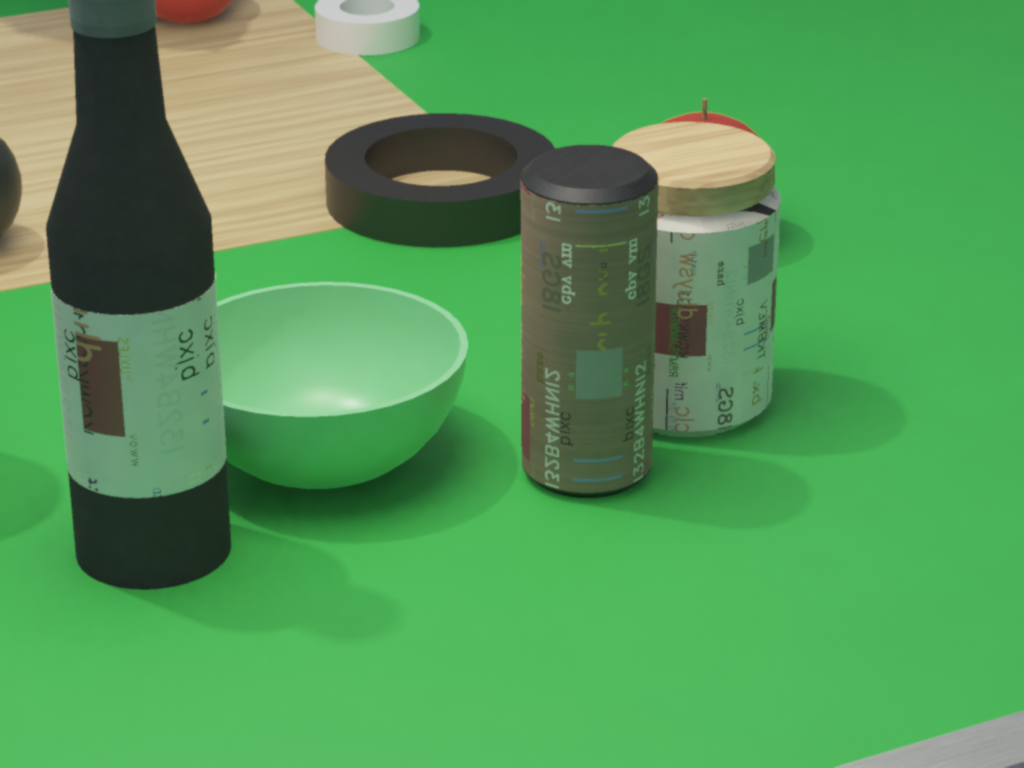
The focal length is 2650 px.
Looking at this photo, what's the depth of the can at pixel (588, 319)?
Answer: 1.018 m
Estimate the camera's range to the bottle at pixel (135, 320).
Answer: 0.947 m
is the bowl at pixel (334, 372) further away than 0.6 m from cam
Answer yes or no.
Answer: Yes
Tell which is farther away: the point at (557, 33) or the point at (297, 328).
Answer: The point at (557, 33)
How long would a straight line from the bottle at pixel (135, 320) to the can at pixel (588, 319) be?
Answer: 0.179 m
Can you measure the bowl at pixel (334, 372) to the point at (331, 93)?
Answer: 0.371 m
Give an estimate of the distance between the point at (544, 36) and the point at (557, 33).
Answer: 0.009 m
